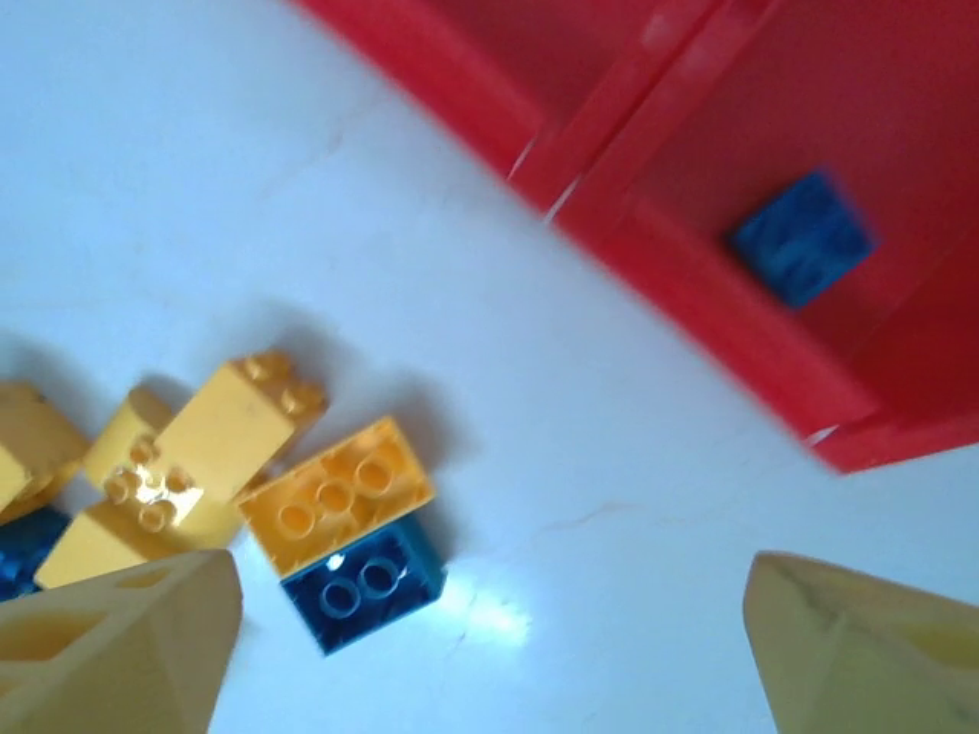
Is the dark blue brick seen at (366, 589) on the gripper's line, within 0.05 m?
no

from the fingertips, is the orange-yellow brick seen at (338, 497) under 0.06 m away
no

How far do the fingertips need to slide left or right to match up with the red tray seen at (690, 260)?
right: 0.05 m

In the approach direction, what's the distance between the fingertips and the red tray seen at (690, 260)?
approximately 0.09 m

What forward distance along the approach axis separates the fingertips from the dark blue brick seen at (366, 589)?
approximately 0.08 m

